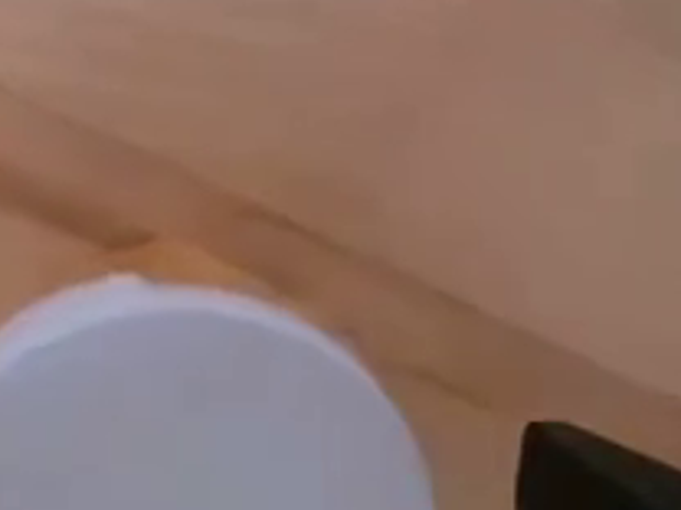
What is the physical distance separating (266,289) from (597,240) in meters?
0.047

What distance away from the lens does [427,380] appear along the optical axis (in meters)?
0.159

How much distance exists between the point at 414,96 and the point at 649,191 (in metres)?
0.036

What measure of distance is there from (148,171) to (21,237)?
20mm

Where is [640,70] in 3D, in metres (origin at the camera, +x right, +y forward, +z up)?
(0.040, 0.158, 0.025)

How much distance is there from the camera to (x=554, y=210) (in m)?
0.159

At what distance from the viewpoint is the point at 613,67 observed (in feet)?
0.515

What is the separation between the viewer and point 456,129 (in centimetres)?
15.5

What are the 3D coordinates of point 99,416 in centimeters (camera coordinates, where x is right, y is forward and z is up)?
(-2.0, 8.5, -1.3)

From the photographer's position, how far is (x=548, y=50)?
0.509 ft

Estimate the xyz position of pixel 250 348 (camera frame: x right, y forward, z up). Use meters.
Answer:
(-0.008, 0.088, -0.008)

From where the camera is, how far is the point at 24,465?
0.084m

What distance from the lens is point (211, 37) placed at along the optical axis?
0.482ft

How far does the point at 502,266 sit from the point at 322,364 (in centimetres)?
7.3

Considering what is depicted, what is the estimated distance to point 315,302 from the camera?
154mm

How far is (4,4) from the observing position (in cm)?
14.1

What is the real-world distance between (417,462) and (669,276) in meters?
0.082

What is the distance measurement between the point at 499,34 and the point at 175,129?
0.046 metres
